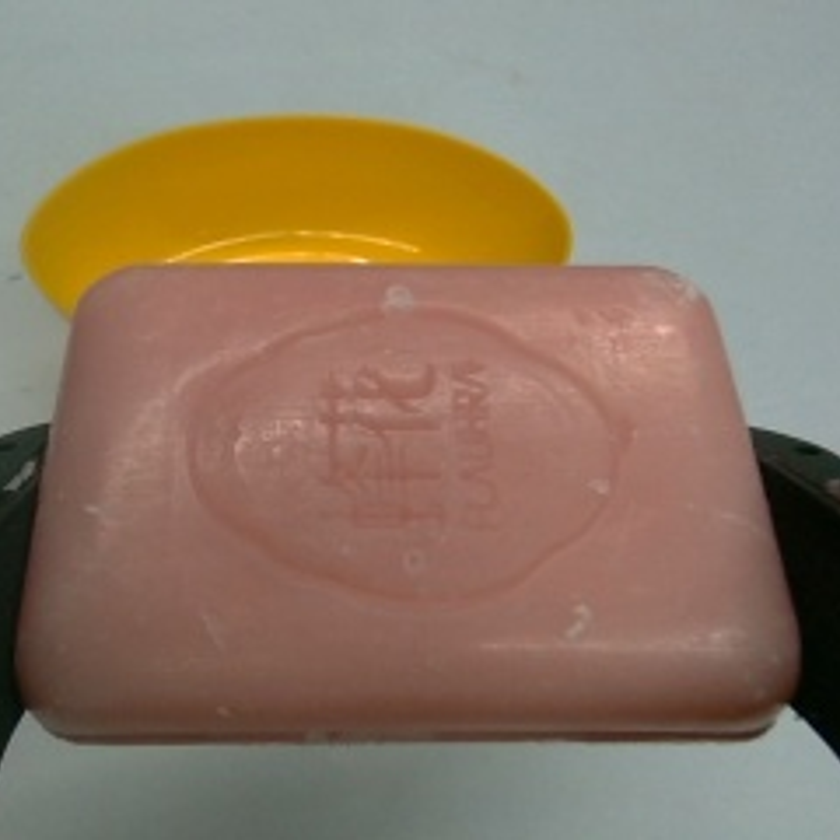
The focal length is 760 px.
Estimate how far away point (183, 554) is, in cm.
7.2
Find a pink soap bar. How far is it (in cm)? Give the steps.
Location: (404, 530)
Opposite edges: (43, 504), (764, 504)
Size in the image = 764 - 43 = 721 px
Real size ≈ 7.2 cm
Distance from the camera = focal length · real size / size in the image = 760 · 7.2 / 721 = 7.6 cm
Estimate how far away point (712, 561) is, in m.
0.072
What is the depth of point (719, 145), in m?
0.298
